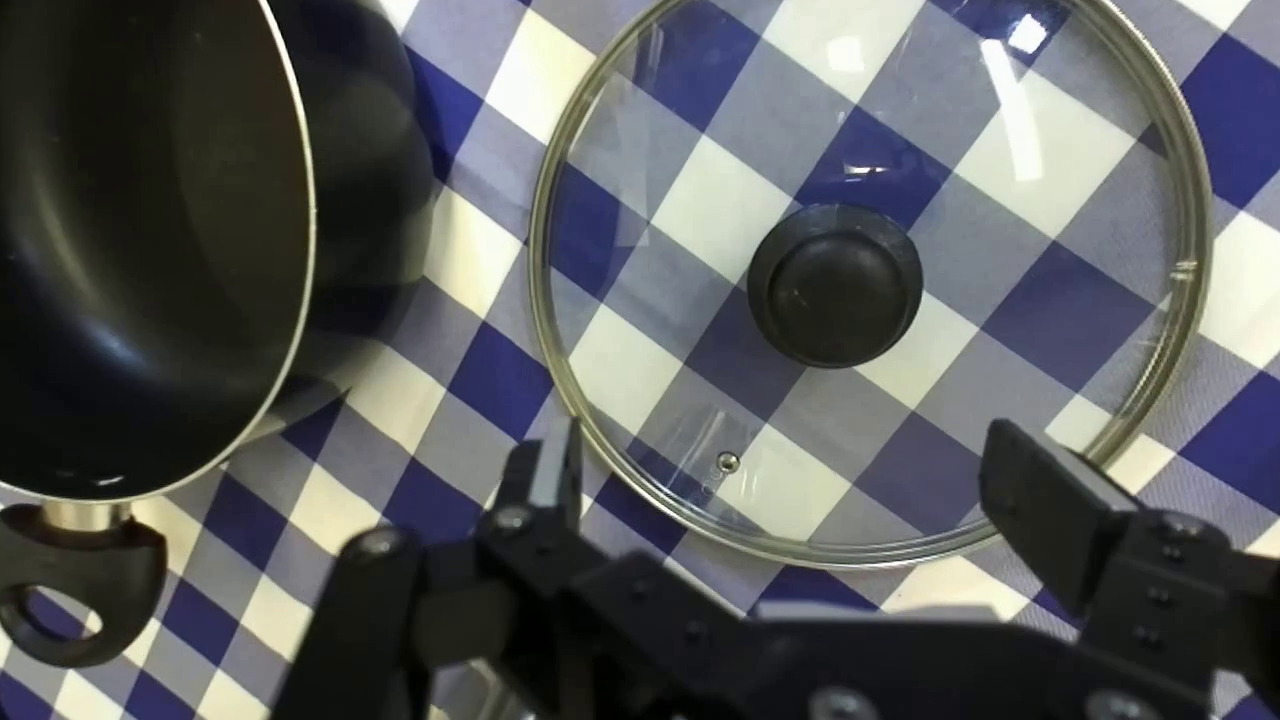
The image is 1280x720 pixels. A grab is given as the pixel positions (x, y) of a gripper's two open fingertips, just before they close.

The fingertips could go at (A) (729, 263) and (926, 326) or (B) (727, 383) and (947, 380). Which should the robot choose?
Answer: A

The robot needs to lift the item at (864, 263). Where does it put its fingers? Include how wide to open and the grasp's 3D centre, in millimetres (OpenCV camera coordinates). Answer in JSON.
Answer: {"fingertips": [[720, 285], [948, 272]], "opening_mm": 82, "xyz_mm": [71, -30, 272]}

